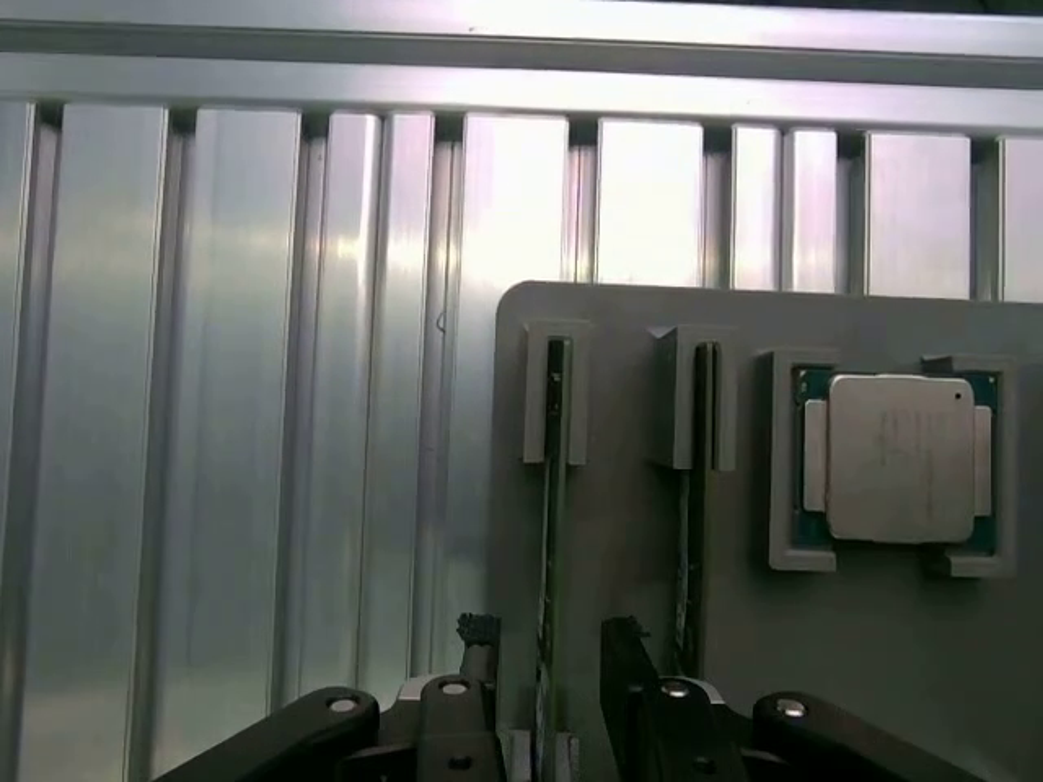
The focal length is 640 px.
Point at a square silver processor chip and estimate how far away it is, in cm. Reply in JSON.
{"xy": [900, 471], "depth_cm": 16.2}
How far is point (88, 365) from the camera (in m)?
0.188
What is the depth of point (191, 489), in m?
0.187
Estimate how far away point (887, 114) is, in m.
0.189
